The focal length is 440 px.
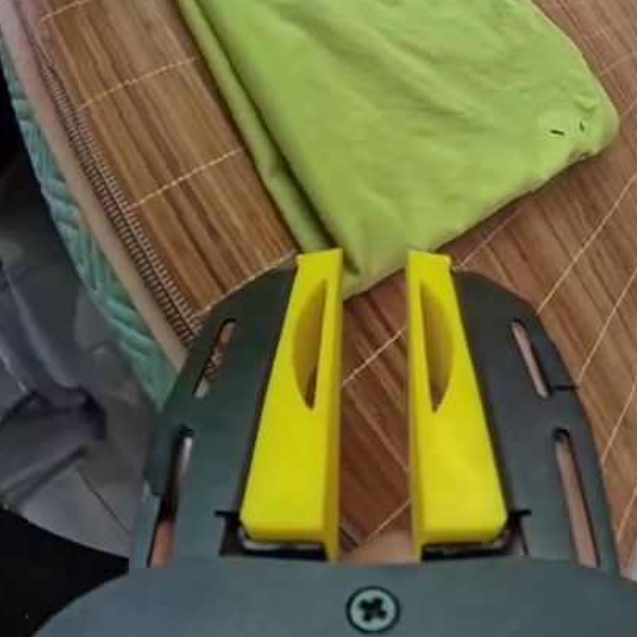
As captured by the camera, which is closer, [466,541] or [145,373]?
[466,541]

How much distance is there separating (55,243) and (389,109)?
2.146 feet

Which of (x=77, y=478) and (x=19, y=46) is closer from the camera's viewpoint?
(x=19, y=46)

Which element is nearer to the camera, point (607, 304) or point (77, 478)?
point (607, 304)

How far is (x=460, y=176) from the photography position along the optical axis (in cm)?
26.8

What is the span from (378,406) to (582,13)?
63.2 centimetres

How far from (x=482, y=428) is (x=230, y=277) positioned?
13.9 centimetres

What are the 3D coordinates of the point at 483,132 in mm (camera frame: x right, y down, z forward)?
(121, -138, 292)

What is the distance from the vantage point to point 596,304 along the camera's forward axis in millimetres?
329

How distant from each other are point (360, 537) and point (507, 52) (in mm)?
399

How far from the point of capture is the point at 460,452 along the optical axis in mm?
69

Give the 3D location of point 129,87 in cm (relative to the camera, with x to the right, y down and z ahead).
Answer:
(-9.3, -10.5, 18.1)

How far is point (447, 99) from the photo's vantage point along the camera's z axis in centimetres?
28.1

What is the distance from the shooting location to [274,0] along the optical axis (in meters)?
0.221

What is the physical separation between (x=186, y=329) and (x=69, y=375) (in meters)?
0.602

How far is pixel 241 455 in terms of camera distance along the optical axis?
2.86 inches

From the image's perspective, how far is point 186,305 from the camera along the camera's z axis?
0.181 metres

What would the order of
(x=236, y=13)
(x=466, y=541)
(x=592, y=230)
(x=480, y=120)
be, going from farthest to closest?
(x=592, y=230)
(x=480, y=120)
(x=236, y=13)
(x=466, y=541)

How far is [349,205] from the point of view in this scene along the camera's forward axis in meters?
0.215

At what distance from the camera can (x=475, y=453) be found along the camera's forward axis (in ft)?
0.225

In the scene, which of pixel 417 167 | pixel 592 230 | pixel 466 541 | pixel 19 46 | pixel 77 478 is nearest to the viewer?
pixel 466 541

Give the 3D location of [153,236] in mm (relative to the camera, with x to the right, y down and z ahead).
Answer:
(-71, -33, 179)

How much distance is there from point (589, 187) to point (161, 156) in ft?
1.245
